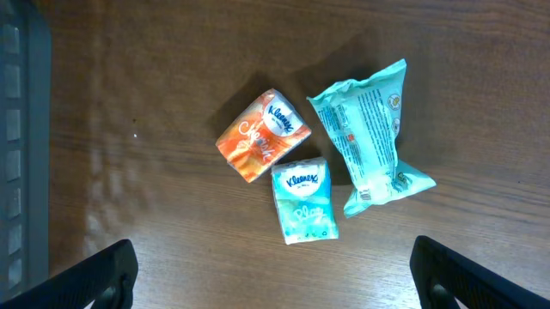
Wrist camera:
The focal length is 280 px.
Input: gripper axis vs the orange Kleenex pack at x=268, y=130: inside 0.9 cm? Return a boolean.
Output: false
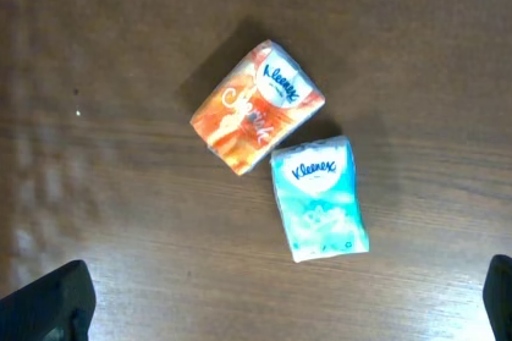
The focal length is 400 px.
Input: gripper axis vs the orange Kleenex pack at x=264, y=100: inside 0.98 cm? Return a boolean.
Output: false
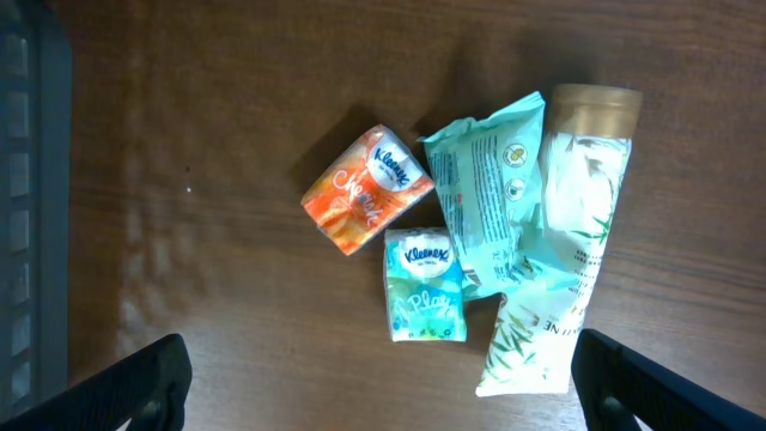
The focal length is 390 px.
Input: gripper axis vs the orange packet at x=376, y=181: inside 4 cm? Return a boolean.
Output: true
